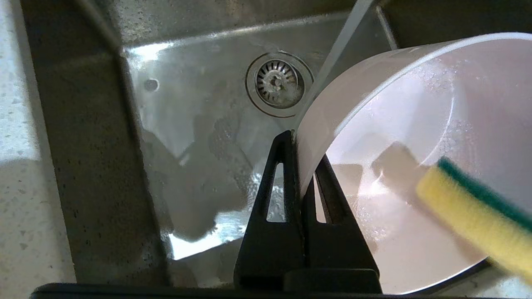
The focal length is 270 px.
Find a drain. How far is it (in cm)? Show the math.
Location: (277, 77)
Edges: (248, 70), (303, 95)
Span in pixels = √((303 − 248)² + (95 − 70)²) = 60 px
Real span ≈ 9.8 cm
Depth = focal length × real span ÷ span in pixels = 270 × 9.8 ÷ 60 = 44.1 cm
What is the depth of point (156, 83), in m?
0.411
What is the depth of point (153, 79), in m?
0.411
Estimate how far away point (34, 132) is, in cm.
18.6
